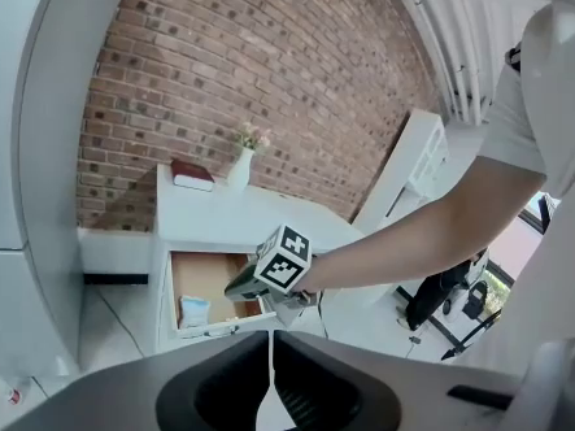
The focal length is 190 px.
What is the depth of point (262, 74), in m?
1.017
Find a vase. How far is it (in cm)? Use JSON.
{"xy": [242, 166], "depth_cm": 110.7}
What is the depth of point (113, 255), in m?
1.086
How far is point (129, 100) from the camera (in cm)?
71.8
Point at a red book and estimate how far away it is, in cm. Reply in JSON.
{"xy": [192, 174], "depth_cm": 87.2}
